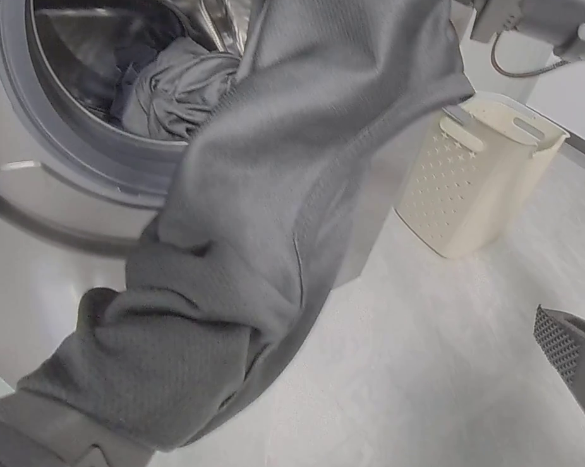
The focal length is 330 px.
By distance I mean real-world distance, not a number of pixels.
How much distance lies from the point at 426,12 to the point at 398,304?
0.601 m

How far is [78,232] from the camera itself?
27.2 centimetres

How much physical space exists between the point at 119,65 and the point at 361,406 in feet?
2.052

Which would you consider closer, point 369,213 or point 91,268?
point 91,268

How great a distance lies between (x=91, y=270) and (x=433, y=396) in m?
0.515

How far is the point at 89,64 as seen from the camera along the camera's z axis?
42.4 cm

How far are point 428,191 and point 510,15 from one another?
61.8 cm

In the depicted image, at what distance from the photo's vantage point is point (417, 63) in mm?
119

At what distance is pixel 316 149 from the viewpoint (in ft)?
0.422

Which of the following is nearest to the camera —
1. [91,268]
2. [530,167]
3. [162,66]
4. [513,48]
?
[91,268]

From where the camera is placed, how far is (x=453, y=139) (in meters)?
0.599

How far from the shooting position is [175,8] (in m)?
0.394

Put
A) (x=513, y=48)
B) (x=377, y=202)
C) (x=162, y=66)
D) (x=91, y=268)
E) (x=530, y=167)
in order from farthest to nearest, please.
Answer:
(x=513, y=48) → (x=530, y=167) → (x=377, y=202) → (x=162, y=66) → (x=91, y=268)

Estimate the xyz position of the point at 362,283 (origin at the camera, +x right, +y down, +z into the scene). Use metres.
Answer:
(0.139, 0.103, 0.666)

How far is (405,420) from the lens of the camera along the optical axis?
1.559ft

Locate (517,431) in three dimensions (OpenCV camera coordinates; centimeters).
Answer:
(35.2, 36.8, 45.3)

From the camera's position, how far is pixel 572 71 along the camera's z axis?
4.970 feet

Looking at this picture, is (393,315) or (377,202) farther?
(393,315)

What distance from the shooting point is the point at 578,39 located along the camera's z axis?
4.64 inches

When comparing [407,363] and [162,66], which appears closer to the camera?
[162,66]

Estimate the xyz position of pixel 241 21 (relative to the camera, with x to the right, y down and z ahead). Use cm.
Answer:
(-9.8, -33.4, 46.5)

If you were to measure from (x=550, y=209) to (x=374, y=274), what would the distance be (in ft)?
2.869

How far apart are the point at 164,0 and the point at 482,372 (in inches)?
31.73
